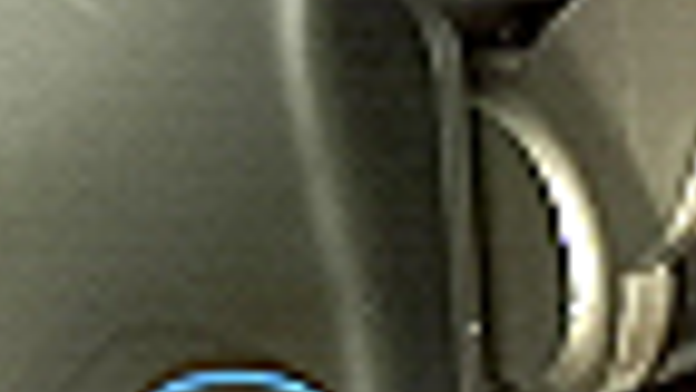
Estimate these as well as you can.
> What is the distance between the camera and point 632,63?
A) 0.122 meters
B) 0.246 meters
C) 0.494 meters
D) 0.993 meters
B) 0.246 meters
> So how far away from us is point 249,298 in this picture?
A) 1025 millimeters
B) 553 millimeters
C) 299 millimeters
C) 299 millimeters
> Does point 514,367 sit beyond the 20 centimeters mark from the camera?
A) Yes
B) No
A) Yes
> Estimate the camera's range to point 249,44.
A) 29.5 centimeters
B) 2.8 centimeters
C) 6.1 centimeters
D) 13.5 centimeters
A) 29.5 centimeters
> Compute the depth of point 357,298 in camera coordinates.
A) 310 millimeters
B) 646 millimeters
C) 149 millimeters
A) 310 millimeters
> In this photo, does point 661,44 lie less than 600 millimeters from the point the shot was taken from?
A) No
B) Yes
B) Yes
